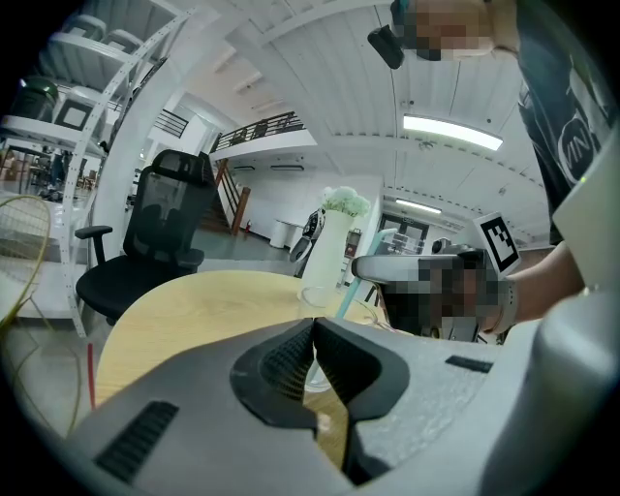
Looking through the camera, point column 402, row 168 is about 2.58 m away.
Looking through the camera, point column 309, row 155 is about 3.36 m away.
Looking through the camera, point column 387, row 273 is about 0.13 m away.
Looking through the camera, point column 263, row 169 is about 4.64 m away.
Looking through the camera, point column 244, row 148 is about 3.55 m away.
Looking through the camera, point column 365, row 121 is about 1.80 m away.
The segment joining point column 402, row 168 and point column 387, row 273 has a length of 3.50 m.
